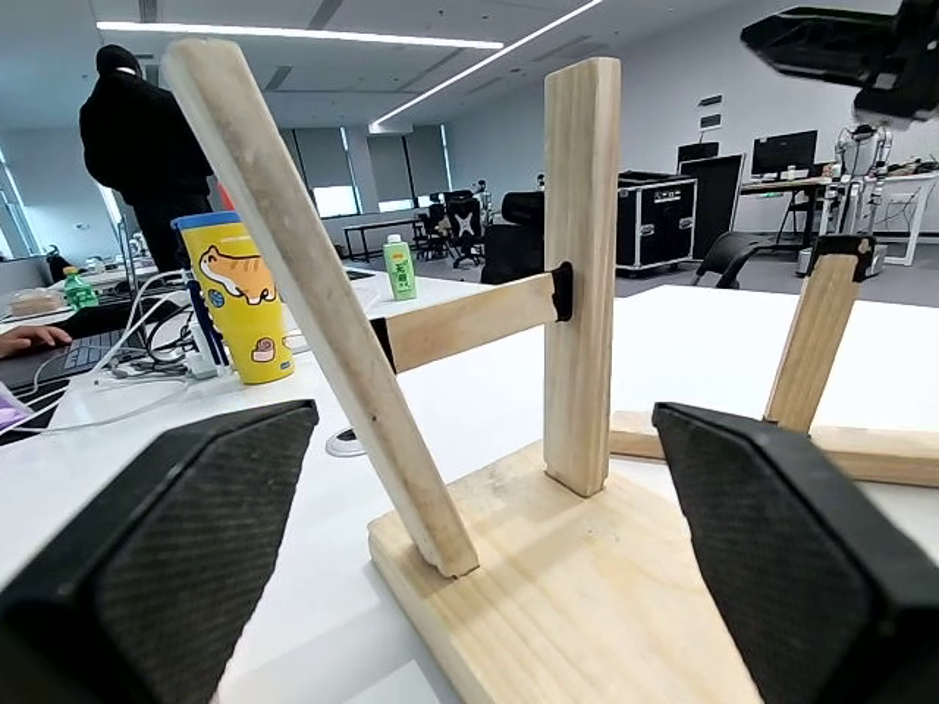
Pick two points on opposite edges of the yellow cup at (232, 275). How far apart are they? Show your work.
Actual size: about 20.6 cm
Edges: (208, 214), (275, 378)
Size in pixels = sqrt((275 - 208)^2 + (378 - 214)^2) = 177 px
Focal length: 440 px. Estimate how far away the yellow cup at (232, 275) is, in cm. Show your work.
Distance from the camera = focal length * actual size / size in pixels = 440 * 20.6 / 177 = 51.2 cm
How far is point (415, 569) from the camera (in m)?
0.210
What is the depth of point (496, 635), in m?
0.173
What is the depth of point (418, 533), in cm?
19.3
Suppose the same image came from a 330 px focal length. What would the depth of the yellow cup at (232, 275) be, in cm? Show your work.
Distance from the camera = focal length * actual size / size in pixels = 330 * 20.6 / 177 = 38.4 cm
